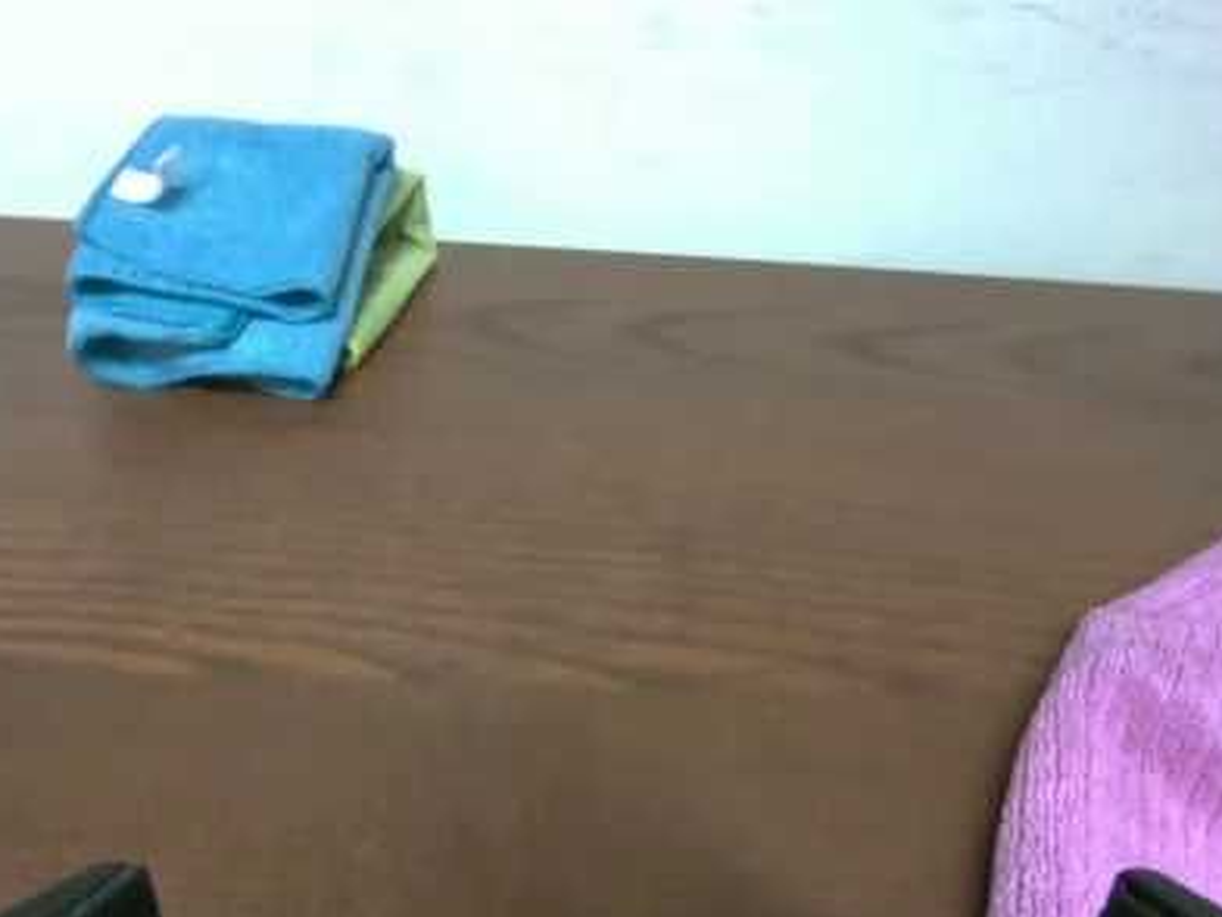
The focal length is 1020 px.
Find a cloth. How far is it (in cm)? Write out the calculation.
Pixel: (219, 269)
Edges: (81, 246), (364, 266)
Size in the image = sqrt((364 - 81)^2 + (266 - 246)^2) = 284 px
True size ≈ 11.7 cm
Depth = focal length * true size / size in the image = 1020 * 11.7 / 284 = 42.0 cm
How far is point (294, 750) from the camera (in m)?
0.302
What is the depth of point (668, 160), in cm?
59.3
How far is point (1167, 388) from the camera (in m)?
0.524
